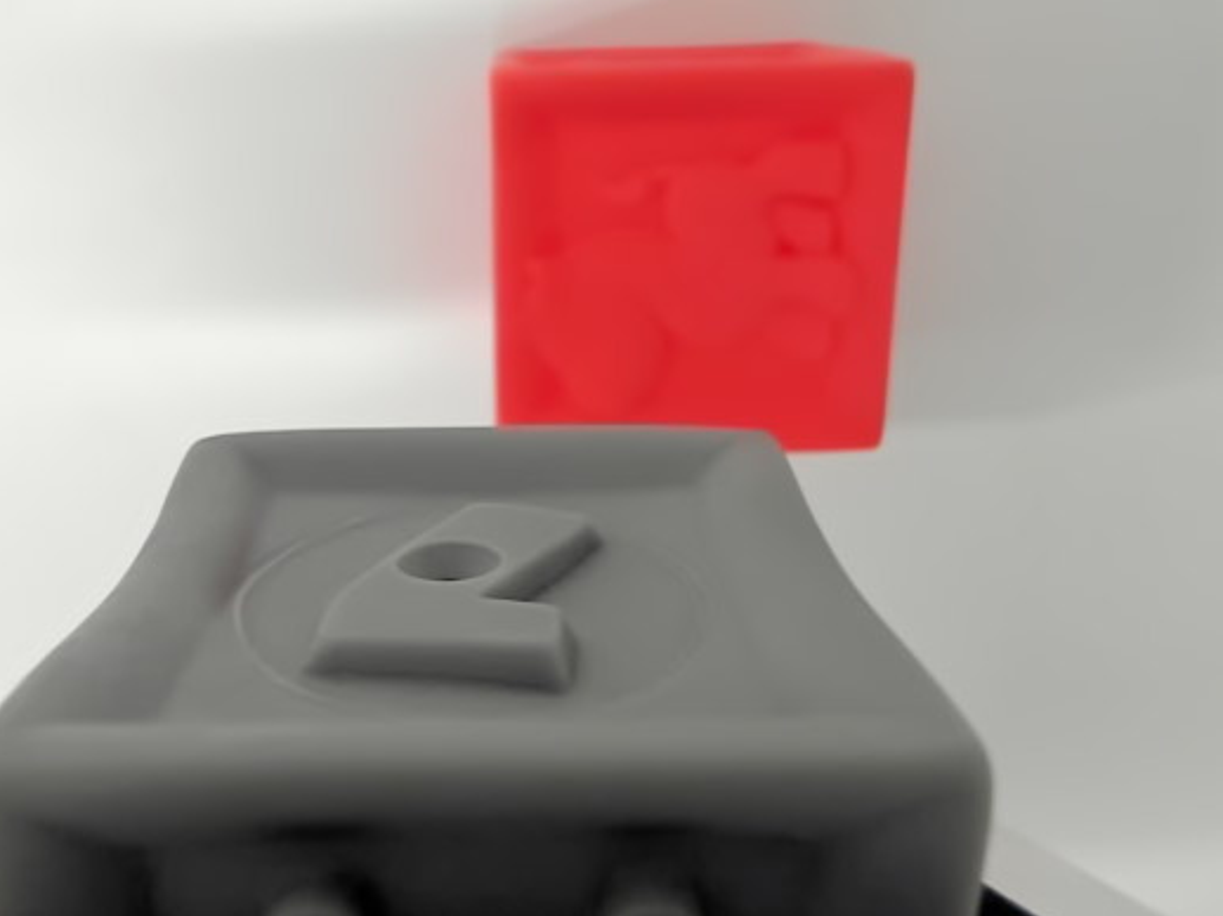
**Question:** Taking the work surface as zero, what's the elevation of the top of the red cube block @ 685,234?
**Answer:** 0.052 m

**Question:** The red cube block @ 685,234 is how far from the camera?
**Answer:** 0.160 m

